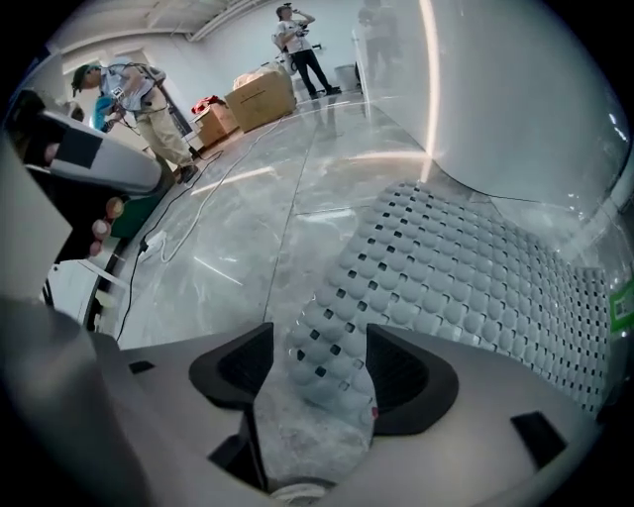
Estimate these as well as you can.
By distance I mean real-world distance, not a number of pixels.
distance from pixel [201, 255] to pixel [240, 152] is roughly 79.0 cm
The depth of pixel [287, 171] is 40.1 cm.
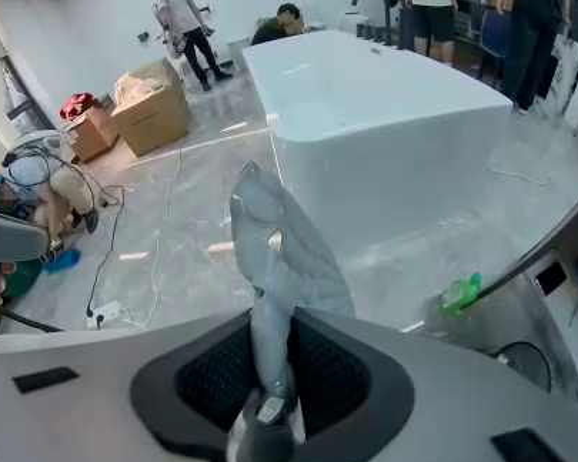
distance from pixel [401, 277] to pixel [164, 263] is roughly 111.1 cm
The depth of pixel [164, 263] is 101.9 cm.
